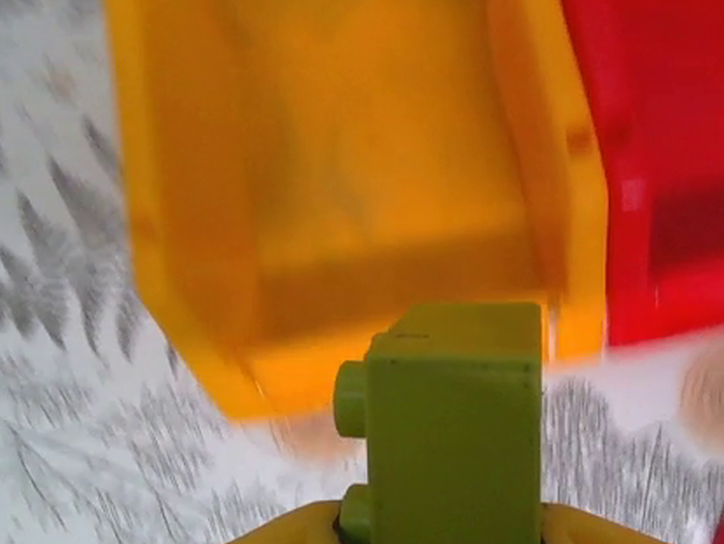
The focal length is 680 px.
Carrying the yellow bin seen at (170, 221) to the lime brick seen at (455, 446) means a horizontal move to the right in the frame.
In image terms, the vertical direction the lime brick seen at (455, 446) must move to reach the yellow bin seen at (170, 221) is up.
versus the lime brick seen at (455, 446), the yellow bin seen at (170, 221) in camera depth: farther
